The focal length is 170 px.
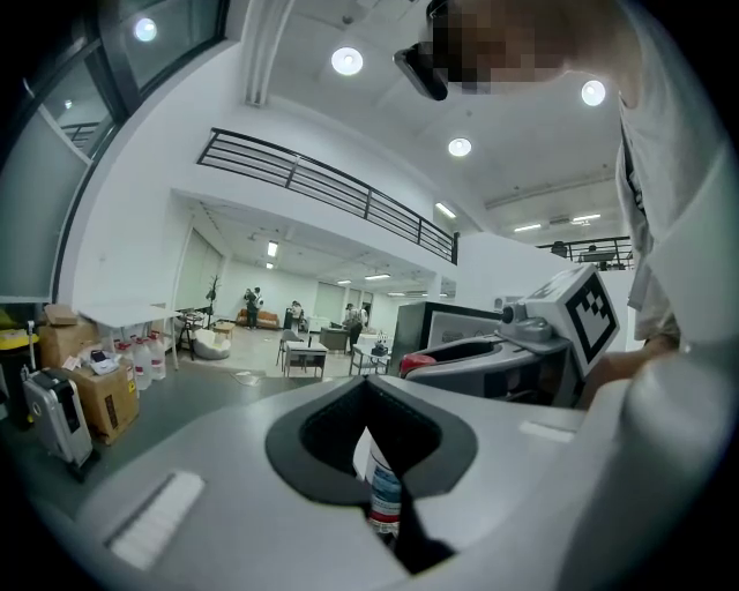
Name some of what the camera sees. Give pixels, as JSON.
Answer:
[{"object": "labelled bottle", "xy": [386, 491]}]

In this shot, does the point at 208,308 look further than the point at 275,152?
Yes

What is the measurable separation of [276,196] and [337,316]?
5.11 m

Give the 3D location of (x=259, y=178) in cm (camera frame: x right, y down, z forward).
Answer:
(-164.2, -174.8, 218.8)

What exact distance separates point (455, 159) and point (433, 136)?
3.280ft

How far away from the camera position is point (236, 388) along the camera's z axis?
1.70 m

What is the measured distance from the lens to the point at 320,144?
280.8 cm

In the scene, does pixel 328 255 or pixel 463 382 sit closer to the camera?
pixel 463 382

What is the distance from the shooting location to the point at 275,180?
2.38 m

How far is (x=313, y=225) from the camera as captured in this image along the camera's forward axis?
101.26 inches

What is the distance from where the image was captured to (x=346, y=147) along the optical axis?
3.13 m

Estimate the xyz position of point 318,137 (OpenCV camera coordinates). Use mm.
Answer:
(-940, -3084, 2781)

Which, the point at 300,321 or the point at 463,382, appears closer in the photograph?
the point at 463,382

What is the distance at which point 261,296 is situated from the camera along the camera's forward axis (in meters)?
6.10

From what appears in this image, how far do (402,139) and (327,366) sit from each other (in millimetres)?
6118

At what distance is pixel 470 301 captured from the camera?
4006 millimetres

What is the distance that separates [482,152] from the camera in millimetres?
3464

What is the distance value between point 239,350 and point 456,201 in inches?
289.41
